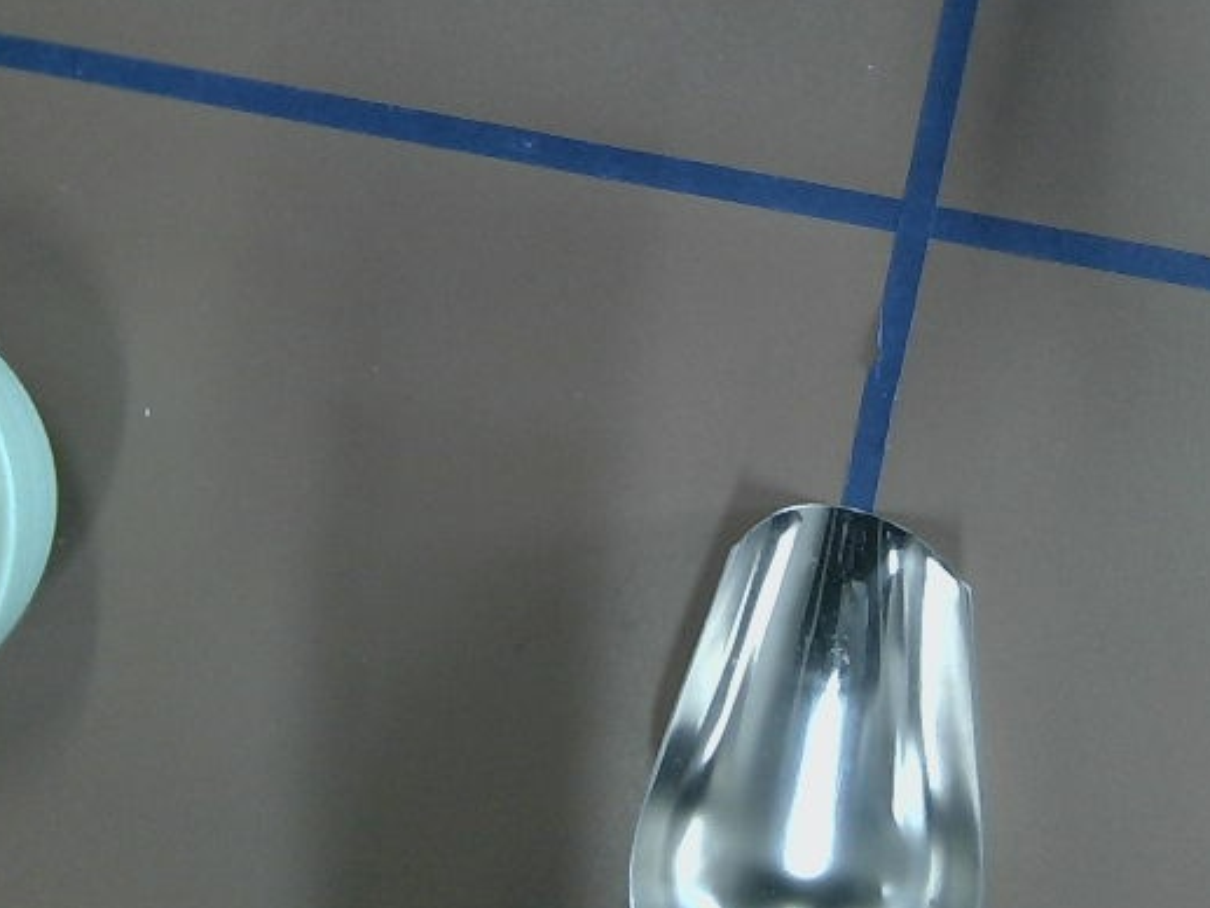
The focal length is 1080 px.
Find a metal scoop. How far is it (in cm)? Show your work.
Pixel: (820, 773)
Endpoints: (665, 733), (977, 733)
Size in pixels = 977 − 665 = 312 px
Real size ≈ 9.1 cm
Distance from the camera = focal length × real size / size in pixels = 1080 × 9.1 / 312 = 31.5 cm
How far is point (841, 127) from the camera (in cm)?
32.3
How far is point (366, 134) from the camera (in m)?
0.328
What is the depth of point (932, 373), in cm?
32.5
